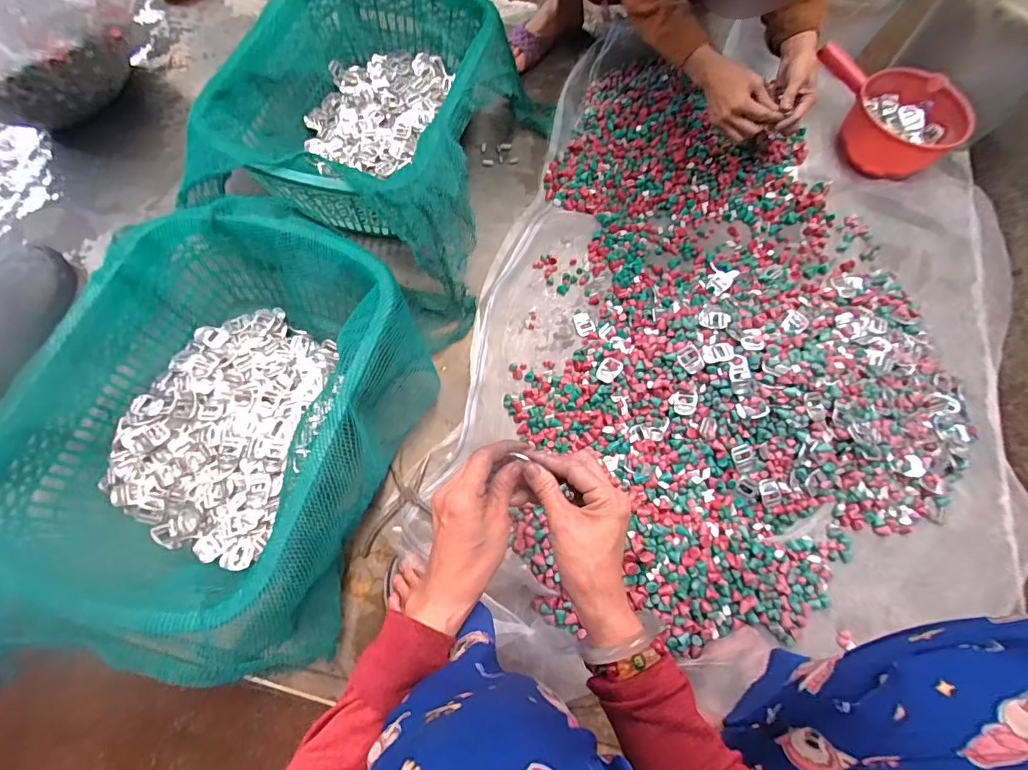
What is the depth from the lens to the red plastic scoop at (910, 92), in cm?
85.2
